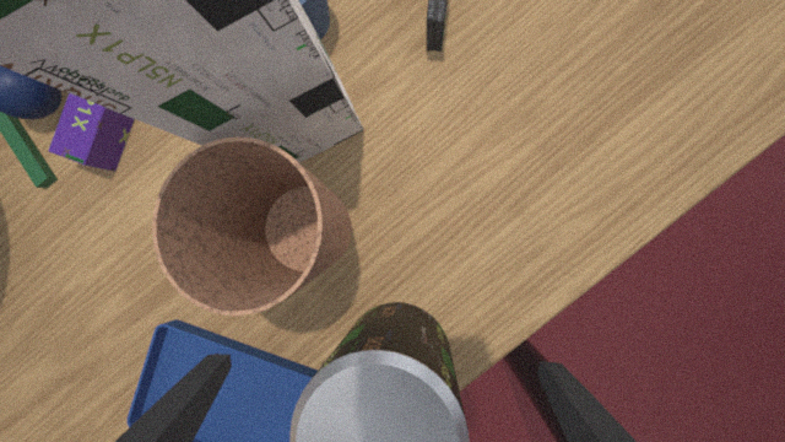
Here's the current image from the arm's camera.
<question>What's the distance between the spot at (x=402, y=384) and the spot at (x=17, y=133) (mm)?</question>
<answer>Approx. 357 mm.</answer>
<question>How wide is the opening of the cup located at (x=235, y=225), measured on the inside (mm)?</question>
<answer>Approx. 77 mm.</answer>
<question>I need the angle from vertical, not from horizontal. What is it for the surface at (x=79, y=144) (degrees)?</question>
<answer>Approx. 90 deg.</answer>
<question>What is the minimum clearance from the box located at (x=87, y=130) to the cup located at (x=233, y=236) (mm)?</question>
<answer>Approx. 129 mm.</answer>
